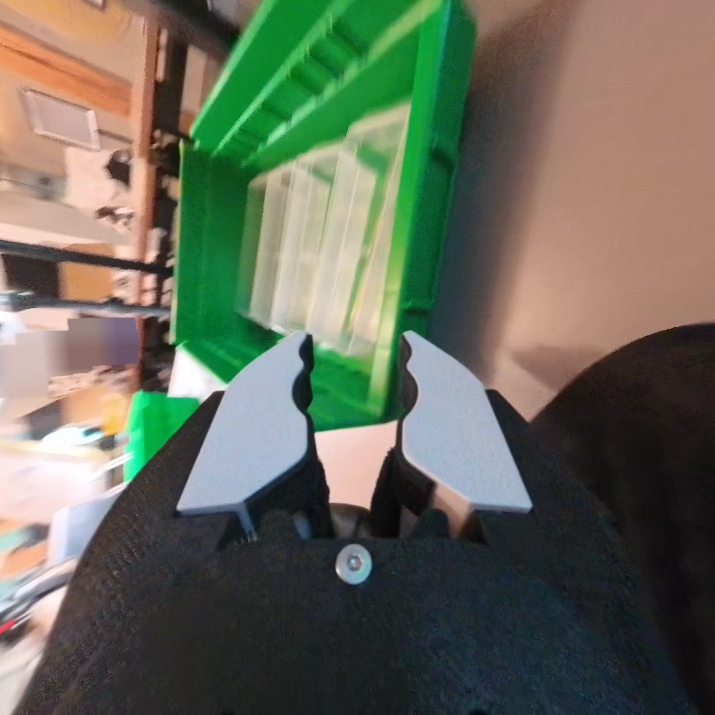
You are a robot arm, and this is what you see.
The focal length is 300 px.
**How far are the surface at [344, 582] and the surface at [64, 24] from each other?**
3.00 m.

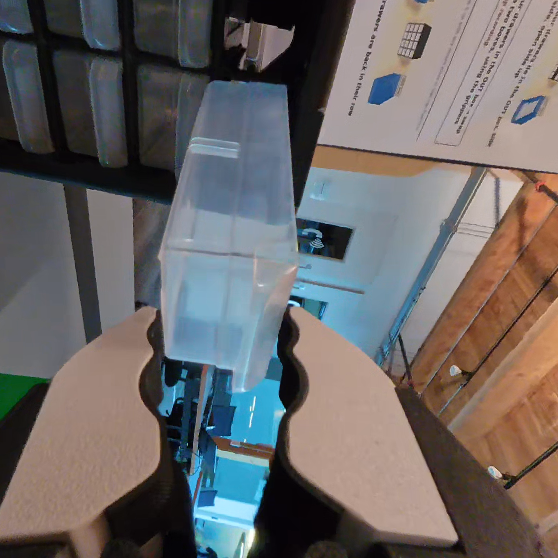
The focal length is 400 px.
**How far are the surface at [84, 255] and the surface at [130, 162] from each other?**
0.25 m.

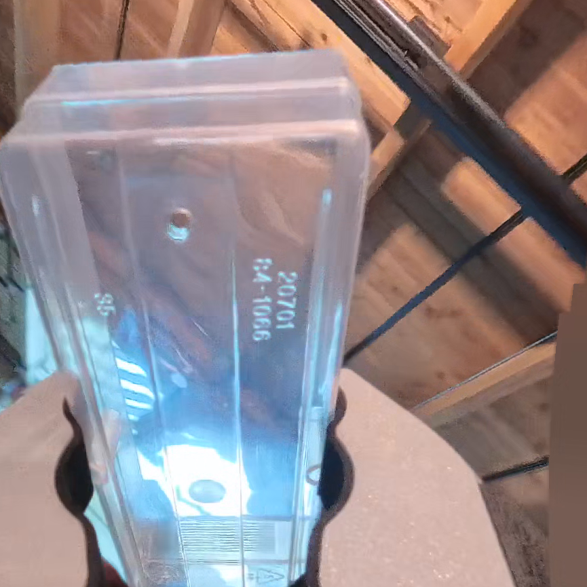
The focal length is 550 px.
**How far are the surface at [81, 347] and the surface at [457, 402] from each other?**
3.34 m.

